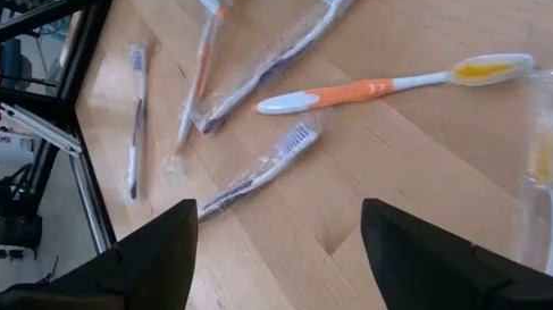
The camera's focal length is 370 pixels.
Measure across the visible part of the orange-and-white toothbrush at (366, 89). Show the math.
Real span ~ 17.4 cm
Endpoints: (256, 108), (533, 62)
Span in the image = sqrt((533 - 256)**2 + (108 - 62)**2) = 281 px
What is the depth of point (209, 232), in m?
0.322
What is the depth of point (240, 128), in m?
0.309
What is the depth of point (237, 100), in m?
0.305
